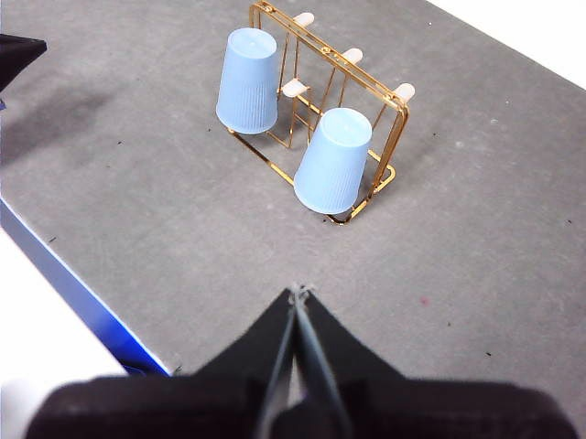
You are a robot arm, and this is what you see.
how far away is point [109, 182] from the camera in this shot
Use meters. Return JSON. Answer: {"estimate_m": 0.530}
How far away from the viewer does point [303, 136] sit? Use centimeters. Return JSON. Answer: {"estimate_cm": 60.2}
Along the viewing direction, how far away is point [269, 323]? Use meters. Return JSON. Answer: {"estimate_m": 0.102}
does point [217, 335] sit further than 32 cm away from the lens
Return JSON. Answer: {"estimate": true}
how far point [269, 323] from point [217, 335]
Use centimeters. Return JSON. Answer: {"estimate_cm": 37.7}
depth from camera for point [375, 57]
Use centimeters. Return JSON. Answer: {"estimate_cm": 69.9}
